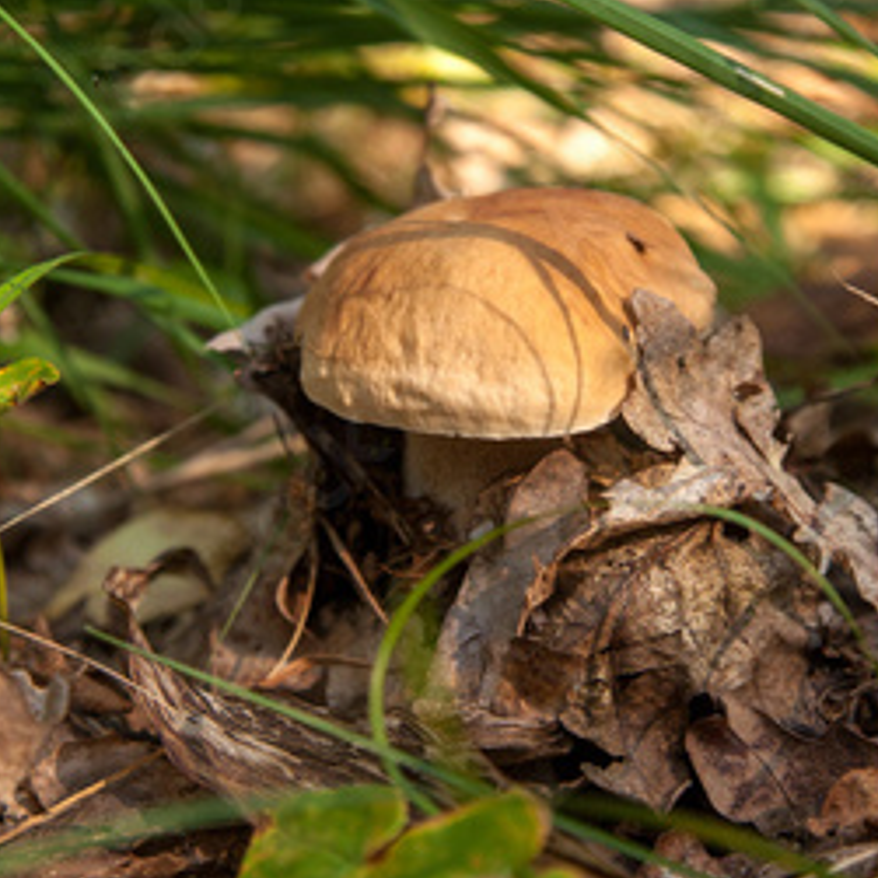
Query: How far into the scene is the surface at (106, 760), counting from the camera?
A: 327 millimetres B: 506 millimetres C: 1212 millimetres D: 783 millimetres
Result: A
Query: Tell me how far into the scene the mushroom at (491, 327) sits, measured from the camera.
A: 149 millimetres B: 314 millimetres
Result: B
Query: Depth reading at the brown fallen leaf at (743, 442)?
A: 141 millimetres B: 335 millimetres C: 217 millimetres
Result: B
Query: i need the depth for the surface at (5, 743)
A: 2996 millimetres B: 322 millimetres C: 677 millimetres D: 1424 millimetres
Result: B
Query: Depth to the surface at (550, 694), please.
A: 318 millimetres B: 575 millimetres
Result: A
